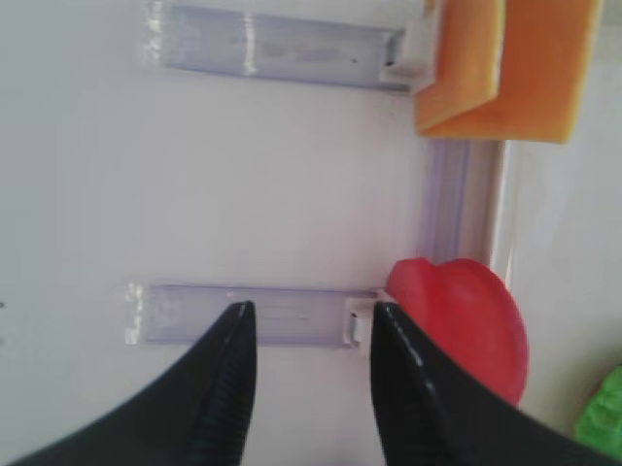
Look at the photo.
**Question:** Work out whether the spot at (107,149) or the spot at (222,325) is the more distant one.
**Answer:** The spot at (107,149)

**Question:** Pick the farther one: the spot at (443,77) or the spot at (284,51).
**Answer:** The spot at (284,51)

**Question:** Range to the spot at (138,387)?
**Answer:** 10.5 in

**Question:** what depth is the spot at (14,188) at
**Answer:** 10.1 in

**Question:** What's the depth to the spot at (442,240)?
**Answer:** 11.1 in

